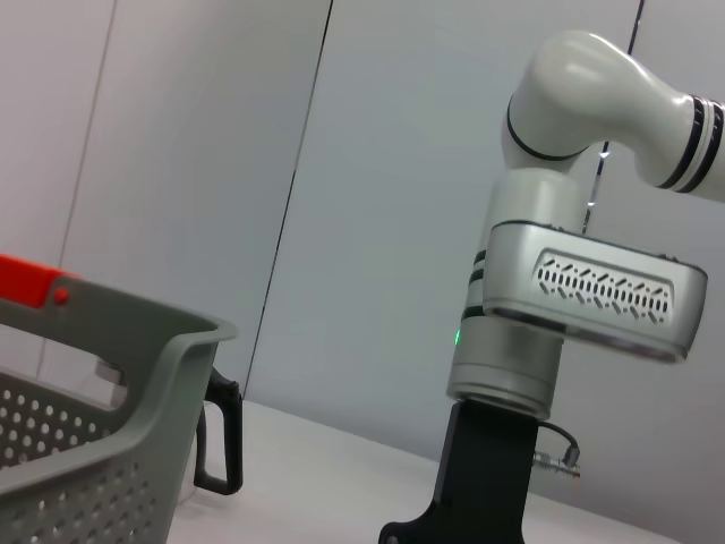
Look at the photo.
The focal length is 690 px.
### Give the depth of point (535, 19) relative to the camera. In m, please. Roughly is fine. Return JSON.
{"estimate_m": 0.89}

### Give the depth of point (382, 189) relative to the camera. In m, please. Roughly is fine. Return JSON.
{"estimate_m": 0.92}

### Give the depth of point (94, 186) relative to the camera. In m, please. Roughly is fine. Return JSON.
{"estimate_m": 0.60}

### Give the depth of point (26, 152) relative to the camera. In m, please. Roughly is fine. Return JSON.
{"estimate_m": 0.53}

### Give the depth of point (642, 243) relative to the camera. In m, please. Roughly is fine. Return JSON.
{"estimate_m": 0.86}

